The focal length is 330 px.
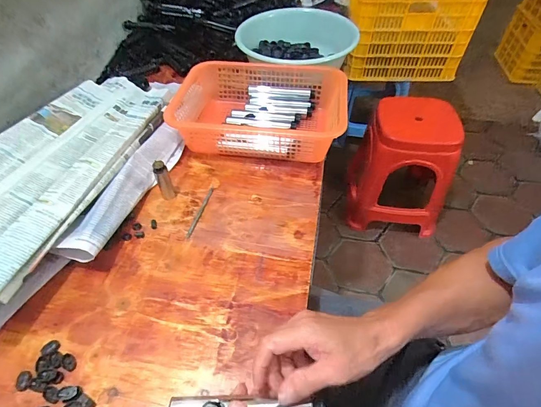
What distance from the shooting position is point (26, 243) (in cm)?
42.1

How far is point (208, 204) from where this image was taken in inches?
22.85

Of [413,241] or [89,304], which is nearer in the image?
[89,304]

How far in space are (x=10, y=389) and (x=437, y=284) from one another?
52.9 cm

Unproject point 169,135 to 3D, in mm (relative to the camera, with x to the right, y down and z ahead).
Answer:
(-205, -138, 658)

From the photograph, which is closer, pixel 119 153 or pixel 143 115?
pixel 119 153

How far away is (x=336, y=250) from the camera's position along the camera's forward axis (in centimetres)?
125.7

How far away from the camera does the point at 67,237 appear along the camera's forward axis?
1.501 feet

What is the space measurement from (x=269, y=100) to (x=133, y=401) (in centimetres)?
59.8

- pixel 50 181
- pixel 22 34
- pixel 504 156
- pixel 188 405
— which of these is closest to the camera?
pixel 188 405

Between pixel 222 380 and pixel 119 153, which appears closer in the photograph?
pixel 222 380

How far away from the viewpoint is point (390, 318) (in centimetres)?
36.3

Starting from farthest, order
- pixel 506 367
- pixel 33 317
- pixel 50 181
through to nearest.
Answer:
pixel 50 181 > pixel 33 317 > pixel 506 367

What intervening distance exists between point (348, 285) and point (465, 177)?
31.94 inches

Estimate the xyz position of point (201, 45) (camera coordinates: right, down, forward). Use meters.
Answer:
(-0.183, -0.418, 0.861)

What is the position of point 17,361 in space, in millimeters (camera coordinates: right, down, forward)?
(-323, 201, 406)

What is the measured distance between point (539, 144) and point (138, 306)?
176.3 cm

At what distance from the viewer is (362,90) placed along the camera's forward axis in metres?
1.633

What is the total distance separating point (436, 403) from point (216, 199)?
0.418m

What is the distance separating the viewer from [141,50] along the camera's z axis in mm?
875

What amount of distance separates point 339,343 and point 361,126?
1292 millimetres

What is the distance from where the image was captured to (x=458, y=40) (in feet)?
3.559

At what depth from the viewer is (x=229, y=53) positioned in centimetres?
86.1
